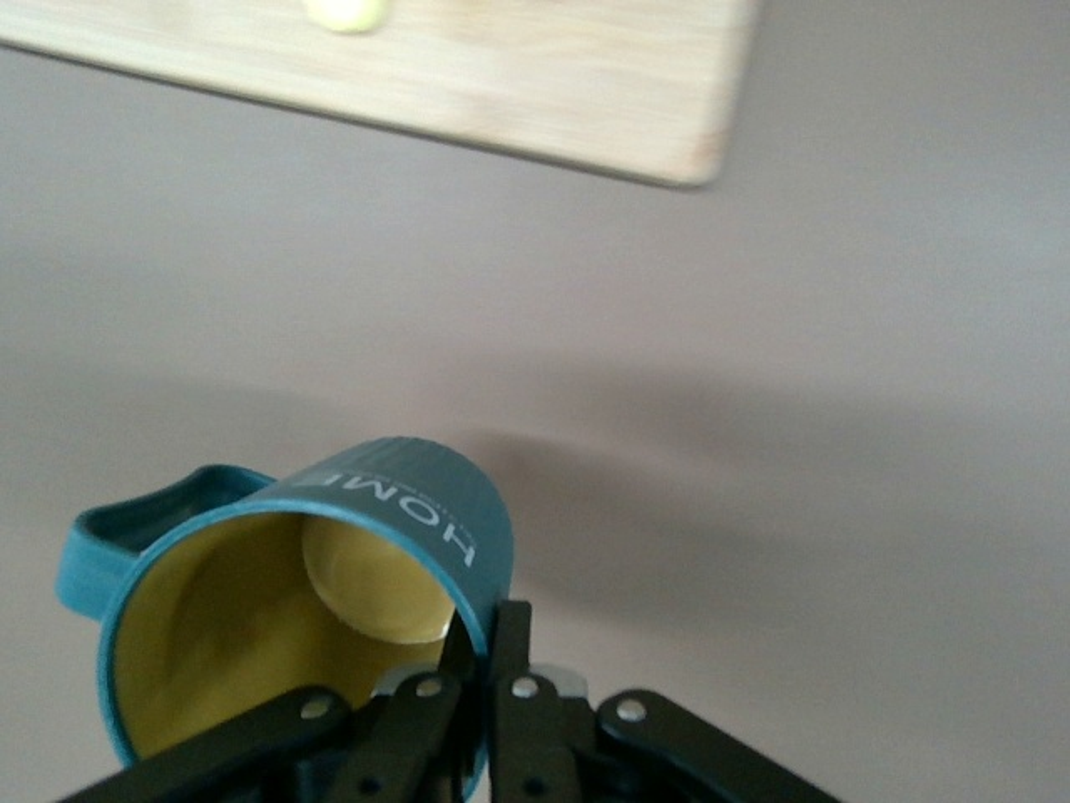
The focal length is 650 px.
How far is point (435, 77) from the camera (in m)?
0.27
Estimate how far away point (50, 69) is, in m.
0.28
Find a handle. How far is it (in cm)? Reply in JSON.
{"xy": [109, 536], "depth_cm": 17.0}
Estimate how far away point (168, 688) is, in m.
0.15
